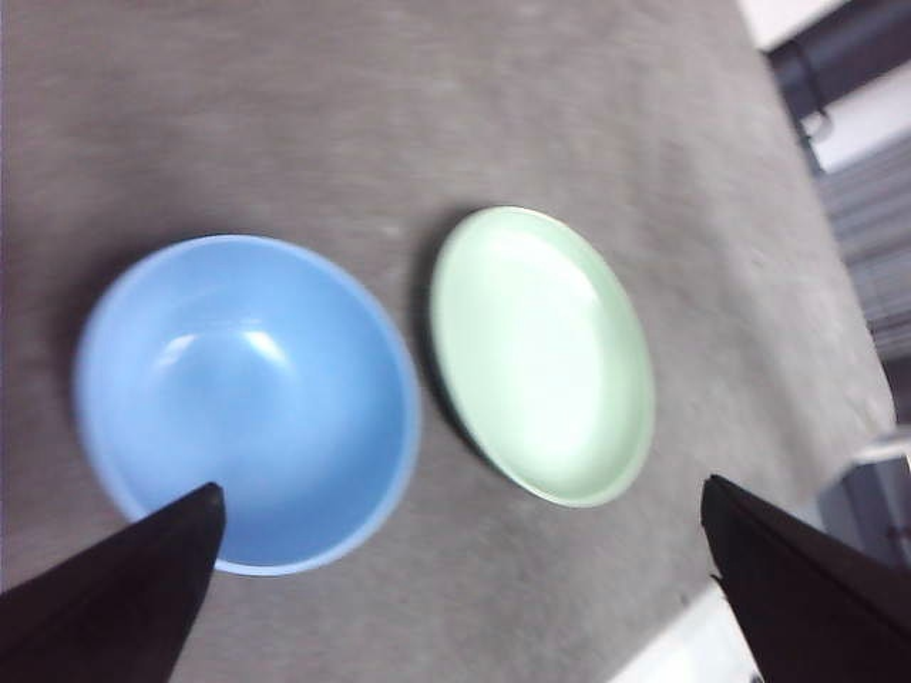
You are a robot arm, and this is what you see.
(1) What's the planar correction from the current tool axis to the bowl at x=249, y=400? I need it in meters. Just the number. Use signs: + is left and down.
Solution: [0.101, 0.059]
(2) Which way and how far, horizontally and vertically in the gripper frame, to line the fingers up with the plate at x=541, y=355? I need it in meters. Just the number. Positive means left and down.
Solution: [-0.051, 0.094]
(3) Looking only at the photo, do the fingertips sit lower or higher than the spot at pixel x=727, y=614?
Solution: higher
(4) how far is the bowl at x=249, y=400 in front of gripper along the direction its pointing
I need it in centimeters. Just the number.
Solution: 16.6
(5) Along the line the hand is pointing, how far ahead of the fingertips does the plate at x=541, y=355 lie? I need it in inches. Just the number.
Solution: 12.2
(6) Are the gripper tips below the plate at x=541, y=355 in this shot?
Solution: yes
